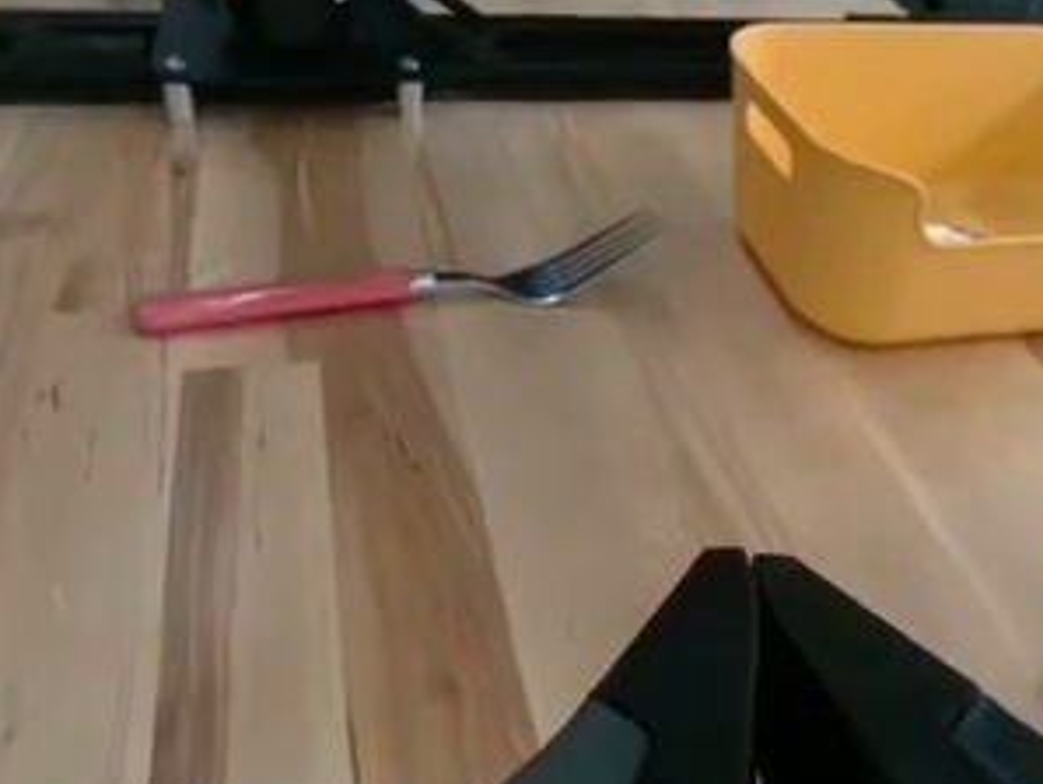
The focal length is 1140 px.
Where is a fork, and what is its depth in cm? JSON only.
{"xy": [544, 281], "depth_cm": 43.9}
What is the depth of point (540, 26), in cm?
62.9
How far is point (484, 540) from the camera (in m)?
0.328
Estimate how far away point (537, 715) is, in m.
0.280
